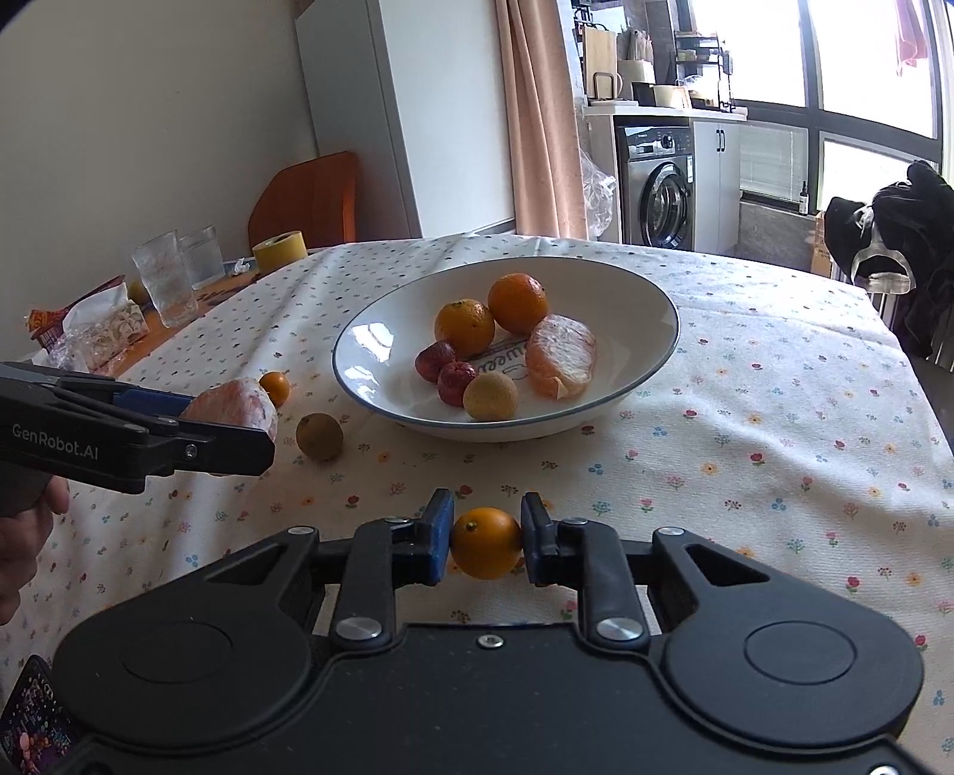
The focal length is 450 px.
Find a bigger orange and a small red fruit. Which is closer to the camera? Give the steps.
Bigger orange: at (465, 324), depth: about 27.5 cm
Small red fruit: at (458, 375), depth: about 24.5 cm
Depths: 24.5 < 27.5
Closer to the camera: small red fruit
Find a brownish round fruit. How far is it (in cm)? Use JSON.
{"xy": [319, 437], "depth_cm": 22.4}
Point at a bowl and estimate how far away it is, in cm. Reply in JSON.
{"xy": [631, 318], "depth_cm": 27.1}
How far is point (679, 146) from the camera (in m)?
1.610
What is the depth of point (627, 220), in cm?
155.7
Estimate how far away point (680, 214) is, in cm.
177.8
